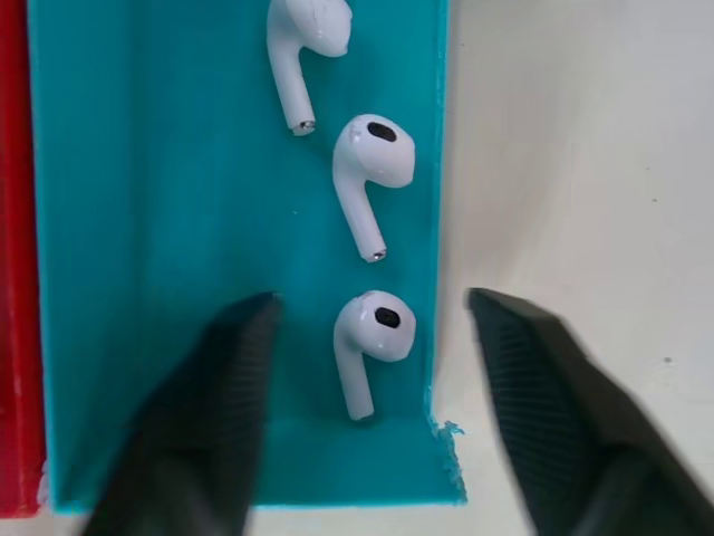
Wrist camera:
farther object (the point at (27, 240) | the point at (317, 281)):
point at (317, 281)
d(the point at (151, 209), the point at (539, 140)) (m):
0.102
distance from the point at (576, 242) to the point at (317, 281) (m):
0.074
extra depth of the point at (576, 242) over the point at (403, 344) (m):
0.023
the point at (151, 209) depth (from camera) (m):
0.102
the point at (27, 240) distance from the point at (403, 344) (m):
0.074
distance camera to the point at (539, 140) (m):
0.119
